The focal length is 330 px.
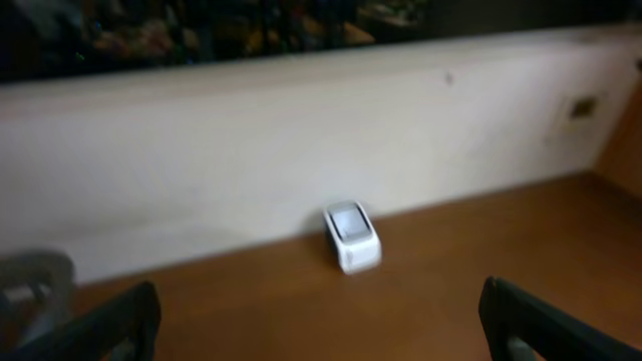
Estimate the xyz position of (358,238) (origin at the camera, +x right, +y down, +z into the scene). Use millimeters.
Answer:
(73, 115, 658)

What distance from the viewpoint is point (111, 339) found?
2.94 inches

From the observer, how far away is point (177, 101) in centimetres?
52.6

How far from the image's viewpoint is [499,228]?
2.489ft

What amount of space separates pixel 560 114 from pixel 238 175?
0.788 meters

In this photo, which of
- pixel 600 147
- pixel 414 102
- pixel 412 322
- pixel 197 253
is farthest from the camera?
pixel 600 147

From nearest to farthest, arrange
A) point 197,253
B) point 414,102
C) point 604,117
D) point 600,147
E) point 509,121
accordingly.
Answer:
1. point 414,102
2. point 197,253
3. point 509,121
4. point 604,117
5. point 600,147

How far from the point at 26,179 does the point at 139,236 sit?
0.202 meters

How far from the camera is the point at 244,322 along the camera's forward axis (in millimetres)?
579

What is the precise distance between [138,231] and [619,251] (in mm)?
1000

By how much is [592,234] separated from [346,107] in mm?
634

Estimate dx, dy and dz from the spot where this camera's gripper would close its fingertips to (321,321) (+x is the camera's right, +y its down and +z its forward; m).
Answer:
(0.000, 0.215, 0.482)

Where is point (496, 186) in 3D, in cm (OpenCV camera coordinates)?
(47.4, 1.3, 88.5)

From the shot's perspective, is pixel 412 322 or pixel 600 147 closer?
pixel 412 322

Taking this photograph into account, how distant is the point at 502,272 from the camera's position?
25.76 inches

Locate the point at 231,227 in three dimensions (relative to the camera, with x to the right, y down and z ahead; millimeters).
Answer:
(-195, 98, 697)

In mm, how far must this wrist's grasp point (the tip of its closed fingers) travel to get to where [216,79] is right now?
505

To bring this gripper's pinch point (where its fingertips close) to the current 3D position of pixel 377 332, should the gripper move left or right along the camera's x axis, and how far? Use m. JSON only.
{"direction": "right", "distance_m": 0.096}

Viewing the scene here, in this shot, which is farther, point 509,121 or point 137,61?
point 509,121

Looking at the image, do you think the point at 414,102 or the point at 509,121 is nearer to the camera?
the point at 414,102

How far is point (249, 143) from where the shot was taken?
0.603m

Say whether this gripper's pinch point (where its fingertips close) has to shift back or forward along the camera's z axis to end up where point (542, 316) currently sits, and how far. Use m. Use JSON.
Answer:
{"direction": "back", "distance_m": 0.024}

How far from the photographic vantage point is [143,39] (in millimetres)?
497

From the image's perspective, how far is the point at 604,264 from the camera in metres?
0.661

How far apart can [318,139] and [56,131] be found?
42.7 cm

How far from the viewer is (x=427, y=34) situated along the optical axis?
61.0cm

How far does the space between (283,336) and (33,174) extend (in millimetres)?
485
